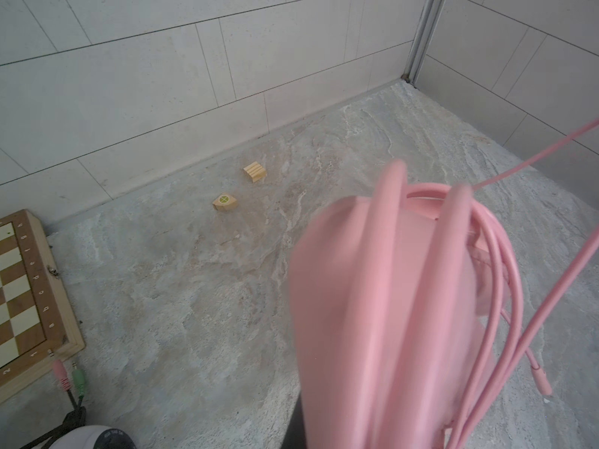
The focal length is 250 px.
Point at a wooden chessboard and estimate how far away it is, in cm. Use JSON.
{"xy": [24, 324], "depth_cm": 30.3}
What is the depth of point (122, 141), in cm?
41.5
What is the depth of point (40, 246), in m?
0.367
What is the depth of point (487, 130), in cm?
65.2
